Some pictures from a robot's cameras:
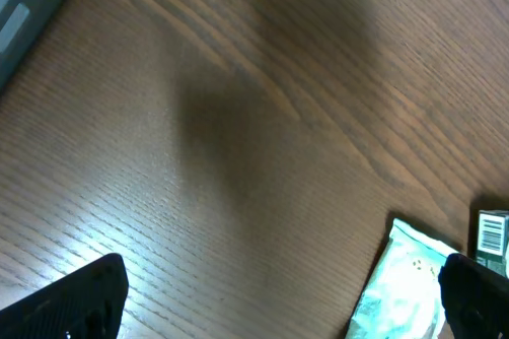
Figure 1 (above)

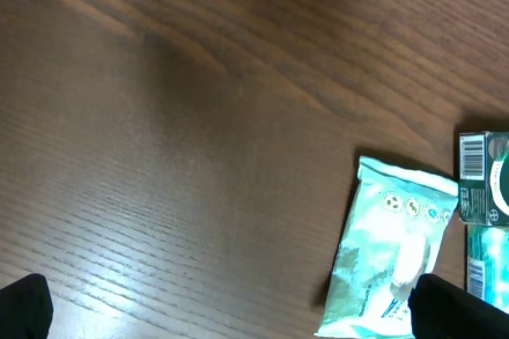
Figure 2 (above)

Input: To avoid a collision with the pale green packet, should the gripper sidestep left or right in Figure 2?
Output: left
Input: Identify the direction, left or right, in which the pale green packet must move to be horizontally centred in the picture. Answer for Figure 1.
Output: left
